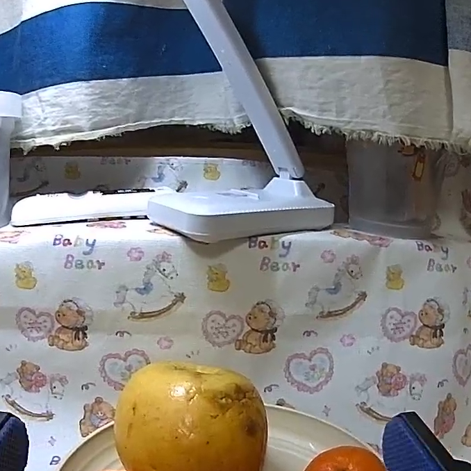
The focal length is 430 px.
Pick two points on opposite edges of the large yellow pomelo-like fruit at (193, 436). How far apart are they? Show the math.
Real size ≈ 8.2 cm
Opposite edges: (114, 426), (266, 447)
Apparent size = √((266 - 114)² + (447 - 426)²) = 153 px
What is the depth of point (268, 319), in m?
0.295
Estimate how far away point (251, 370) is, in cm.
30.1
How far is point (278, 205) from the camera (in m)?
0.292
